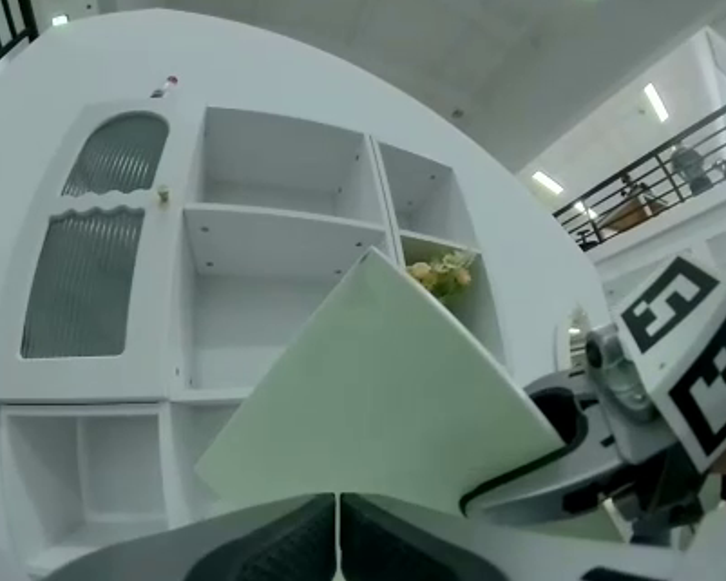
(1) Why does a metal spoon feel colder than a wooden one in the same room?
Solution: Metal conducts heat away from your hand faster than wood does.
(2) What's the camera depth reading for the board at [375, 390] in inches?
Solution: 5.4 in
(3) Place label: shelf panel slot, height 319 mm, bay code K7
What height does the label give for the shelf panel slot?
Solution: 319 mm
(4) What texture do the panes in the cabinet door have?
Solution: The panes have a ribbed texture of narrow vertical lines.
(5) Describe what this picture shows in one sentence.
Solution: A pale green square panel is held by a gripper on the right in front of a white cabinet with shelves and a door, with a railed upper level in the background.
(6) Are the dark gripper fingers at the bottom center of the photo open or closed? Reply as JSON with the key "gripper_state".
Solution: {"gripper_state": "closed"}
(7) Checking: how far is the spot at [138, 145] from the spot at [212, 205] in inches?
Solution: 8.8 in
